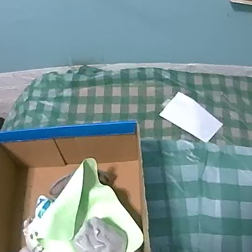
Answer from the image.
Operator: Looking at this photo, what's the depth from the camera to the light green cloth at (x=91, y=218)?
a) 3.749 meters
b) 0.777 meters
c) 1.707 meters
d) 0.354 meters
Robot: d) 0.354 meters
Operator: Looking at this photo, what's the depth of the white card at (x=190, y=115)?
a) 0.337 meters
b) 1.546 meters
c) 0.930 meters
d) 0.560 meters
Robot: c) 0.930 meters
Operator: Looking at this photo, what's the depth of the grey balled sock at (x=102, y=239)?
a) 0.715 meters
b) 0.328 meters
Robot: b) 0.328 meters
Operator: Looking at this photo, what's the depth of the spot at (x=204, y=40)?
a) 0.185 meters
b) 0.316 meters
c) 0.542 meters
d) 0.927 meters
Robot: d) 0.927 meters
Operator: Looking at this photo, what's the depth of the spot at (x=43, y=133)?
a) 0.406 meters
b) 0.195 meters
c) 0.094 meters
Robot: a) 0.406 meters
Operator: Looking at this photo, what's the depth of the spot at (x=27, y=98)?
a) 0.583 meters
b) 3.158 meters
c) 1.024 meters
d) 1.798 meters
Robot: c) 1.024 meters
